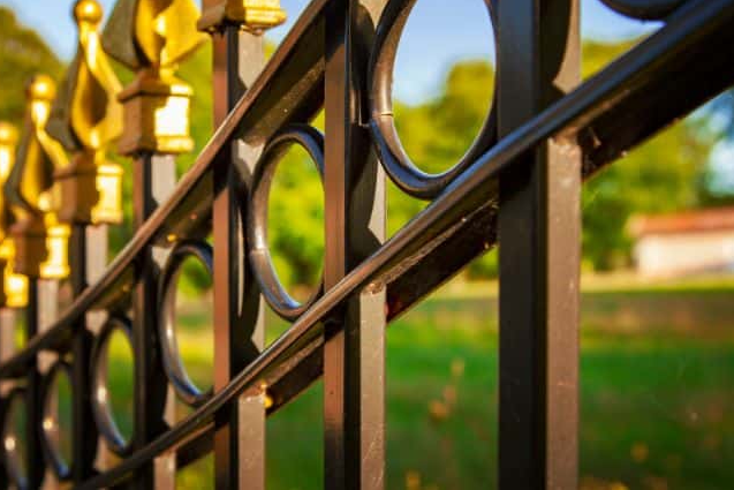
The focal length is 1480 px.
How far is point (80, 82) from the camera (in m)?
1.05
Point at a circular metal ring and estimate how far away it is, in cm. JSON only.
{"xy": [388, 59], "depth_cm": 70.6}
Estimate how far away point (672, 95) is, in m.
0.60
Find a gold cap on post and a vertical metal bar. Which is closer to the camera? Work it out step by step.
Gold cap on post: pixel (152, 38), depth: about 94.0 cm
Vertical metal bar: pixel (81, 345), depth: about 106.2 cm
Compare the depths: 94.0 < 106.2
Closer: gold cap on post
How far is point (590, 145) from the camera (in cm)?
62.9
